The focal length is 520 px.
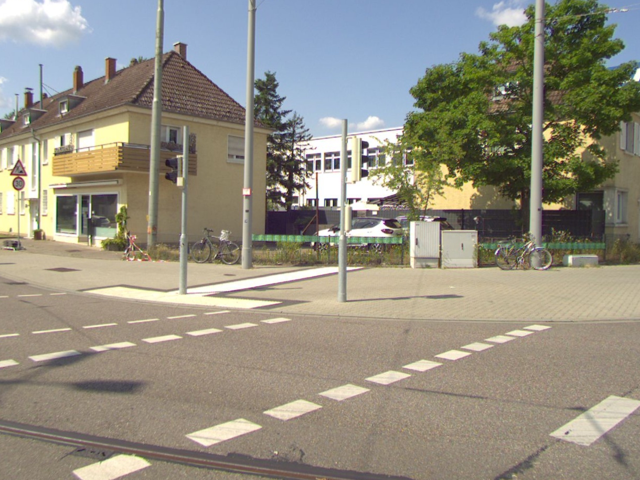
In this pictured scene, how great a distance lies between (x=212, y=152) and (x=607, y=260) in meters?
17.4

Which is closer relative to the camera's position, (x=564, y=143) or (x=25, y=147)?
(x=564, y=143)

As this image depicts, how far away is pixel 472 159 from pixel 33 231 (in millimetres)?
23670

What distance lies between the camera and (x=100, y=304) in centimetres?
930

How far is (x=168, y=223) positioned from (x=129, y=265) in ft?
28.7

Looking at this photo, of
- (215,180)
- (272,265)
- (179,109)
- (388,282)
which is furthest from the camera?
(215,180)

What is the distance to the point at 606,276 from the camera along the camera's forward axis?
15.2m

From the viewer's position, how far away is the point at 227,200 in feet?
89.0

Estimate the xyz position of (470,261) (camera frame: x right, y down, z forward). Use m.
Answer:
(4.54, 0.61, 16.85)

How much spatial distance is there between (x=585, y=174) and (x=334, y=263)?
31.2ft

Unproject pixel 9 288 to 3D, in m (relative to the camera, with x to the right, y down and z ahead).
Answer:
(-7.06, 1.08, 11.08)

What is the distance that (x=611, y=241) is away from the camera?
1904cm

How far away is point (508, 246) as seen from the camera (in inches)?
654

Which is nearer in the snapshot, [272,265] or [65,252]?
[272,265]

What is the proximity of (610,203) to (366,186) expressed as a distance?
116 ft

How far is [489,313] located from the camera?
31.2 ft

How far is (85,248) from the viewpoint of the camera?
75.4 ft

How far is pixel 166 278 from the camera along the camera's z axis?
12903mm

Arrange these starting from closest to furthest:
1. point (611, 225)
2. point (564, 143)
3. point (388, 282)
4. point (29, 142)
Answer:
point (388, 282) < point (564, 143) < point (611, 225) < point (29, 142)

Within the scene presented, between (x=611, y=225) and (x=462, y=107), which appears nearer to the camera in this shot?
(x=462, y=107)

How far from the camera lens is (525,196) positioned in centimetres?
2051

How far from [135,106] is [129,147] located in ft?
6.95

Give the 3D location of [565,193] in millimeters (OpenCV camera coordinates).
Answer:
(8285, -1568, 19154)
